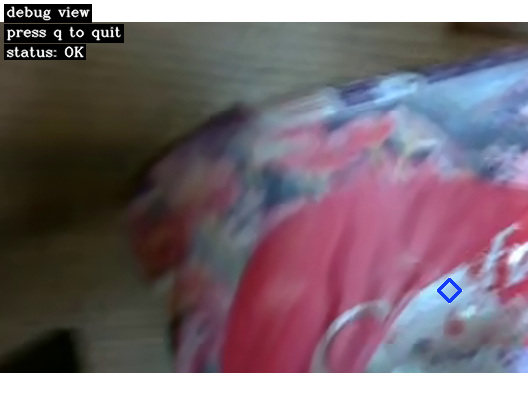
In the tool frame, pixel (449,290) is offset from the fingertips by 3 centimetres right, 1 centimetre up and 1 centimetre forward.
